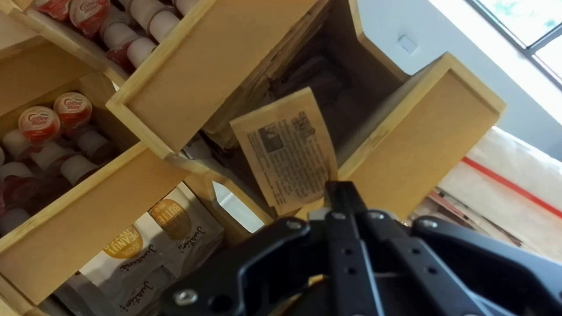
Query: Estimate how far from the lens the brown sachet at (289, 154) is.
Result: 178 millimeters
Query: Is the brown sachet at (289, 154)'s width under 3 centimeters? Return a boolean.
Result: false
